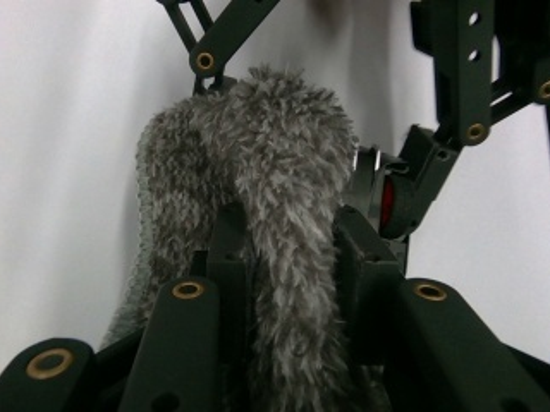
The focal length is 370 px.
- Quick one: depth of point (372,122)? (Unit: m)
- Point (372,122) sits about 0.171 m away.
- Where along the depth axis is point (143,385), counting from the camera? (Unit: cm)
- I'd say 4.7 cm.
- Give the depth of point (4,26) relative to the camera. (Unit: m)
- Its depth is about 0.156 m.
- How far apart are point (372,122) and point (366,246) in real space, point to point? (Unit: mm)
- It's about 108 mm.
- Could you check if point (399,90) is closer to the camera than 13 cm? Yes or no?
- no
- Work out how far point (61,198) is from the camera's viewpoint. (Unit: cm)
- It's about 14.2 cm away.
